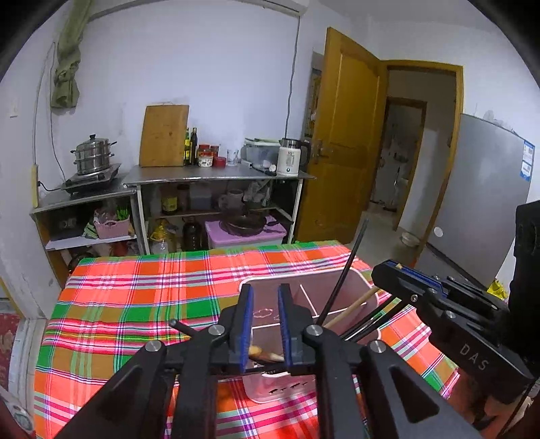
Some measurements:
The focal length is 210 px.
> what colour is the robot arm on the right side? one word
Black
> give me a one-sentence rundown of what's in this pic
A black robot gripper and arm are at a bin of long utensils on a plaid-covered table, with a kitchen counter and an open wooden door behind.
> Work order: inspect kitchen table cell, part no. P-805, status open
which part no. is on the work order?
P-805
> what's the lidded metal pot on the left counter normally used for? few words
Cooking or steaming food
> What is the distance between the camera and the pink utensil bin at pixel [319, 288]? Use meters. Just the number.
0.244
